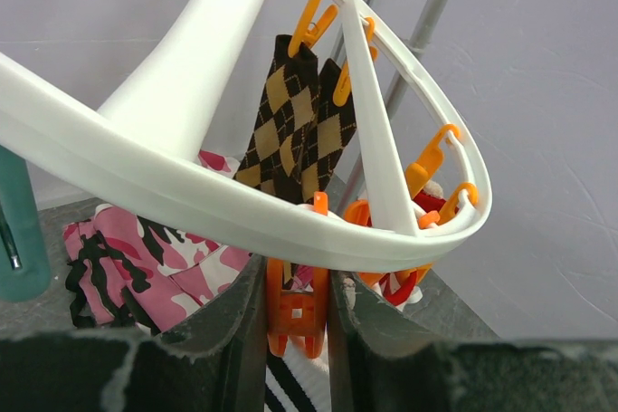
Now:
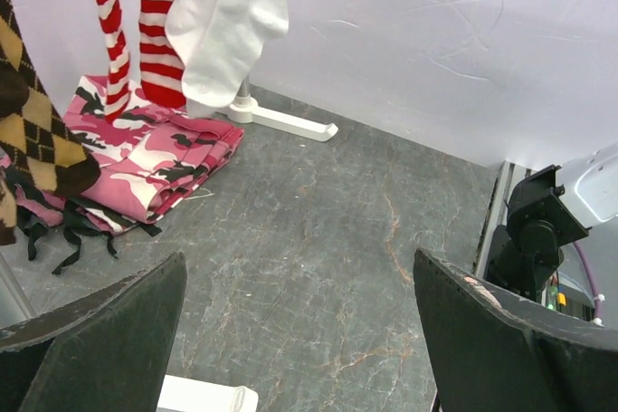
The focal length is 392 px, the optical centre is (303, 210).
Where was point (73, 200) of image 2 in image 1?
[128, 306]
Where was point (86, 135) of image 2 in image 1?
hidden
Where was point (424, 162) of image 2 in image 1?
hidden
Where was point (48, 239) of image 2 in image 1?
hidden
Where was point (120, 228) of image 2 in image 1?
hidden
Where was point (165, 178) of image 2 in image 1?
hidden
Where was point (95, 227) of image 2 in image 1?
hidden
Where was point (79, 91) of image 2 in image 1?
hidden
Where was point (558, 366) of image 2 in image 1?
on the gripper
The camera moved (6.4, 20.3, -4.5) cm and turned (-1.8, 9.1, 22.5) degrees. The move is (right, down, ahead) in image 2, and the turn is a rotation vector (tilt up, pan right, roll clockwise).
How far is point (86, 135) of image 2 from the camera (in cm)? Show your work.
Match in image 1: hidden, so can't triangulate
Depth ≈ 60.0 cm
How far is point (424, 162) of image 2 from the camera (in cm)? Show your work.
Match in image 1: hidden, so can't triangulate
Depth ≈ 70.7 cm
